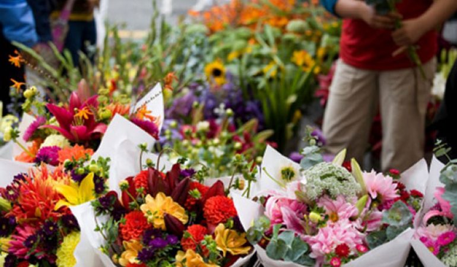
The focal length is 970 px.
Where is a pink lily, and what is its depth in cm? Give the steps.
Position in the image: (77, 119)
Edges: (46, 107), (105, 129)
Span in the image = sqrt((105 - 46)^2 + (129 - 107)^2) = 63 px
Actual span: about 14.2 cm
Depth = focal length * actual span / span in the image = 970 * 14.2 / 63 = 218.6 cm
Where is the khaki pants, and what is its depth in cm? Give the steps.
Position in the image: (393, 110)
Edges: (324, 115), (426, 108)
Span in the image = sqrt((426 - 324)^2 + (115 - 108)^2) = 102 px
Actual span: about 35.1 cm
Depth = focal length * actual span / span in the image = 970 * 35.1 / 102 = 333.8 cm
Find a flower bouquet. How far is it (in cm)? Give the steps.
Position in the image: (79, 123)
Edges: (12, 139), (162, 104)
Span in the image = sqrt((162 - 12)^2 + (139 - 104)^2) = 154 px
Actual span: about 34.7 cm
Depth = focal length * actual span / span in the image = 970 * 34.7 / 154 = 218.6 cm
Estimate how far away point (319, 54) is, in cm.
415.5
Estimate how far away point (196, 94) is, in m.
3.788
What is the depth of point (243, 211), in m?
1.850
